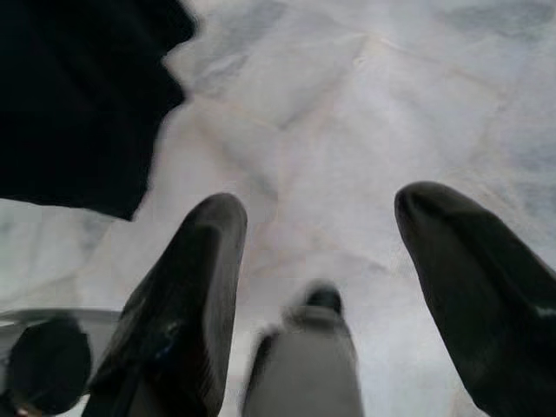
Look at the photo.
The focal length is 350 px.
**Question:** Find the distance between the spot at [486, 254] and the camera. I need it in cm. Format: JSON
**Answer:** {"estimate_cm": 6.3}

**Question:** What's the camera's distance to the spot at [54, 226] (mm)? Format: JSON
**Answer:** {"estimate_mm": 825}

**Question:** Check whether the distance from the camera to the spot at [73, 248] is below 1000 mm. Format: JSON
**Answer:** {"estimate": true}

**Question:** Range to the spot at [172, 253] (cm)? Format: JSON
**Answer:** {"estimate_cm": 6.6}

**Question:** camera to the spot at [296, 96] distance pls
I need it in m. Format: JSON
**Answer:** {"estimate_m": 0.690}

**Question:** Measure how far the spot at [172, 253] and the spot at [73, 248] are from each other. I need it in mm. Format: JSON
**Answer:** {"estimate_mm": 885}

